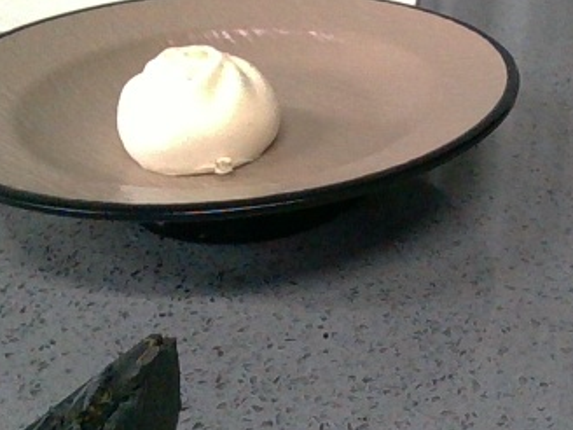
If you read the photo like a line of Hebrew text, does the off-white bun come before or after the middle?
after
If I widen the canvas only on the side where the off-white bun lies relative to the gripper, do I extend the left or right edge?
left
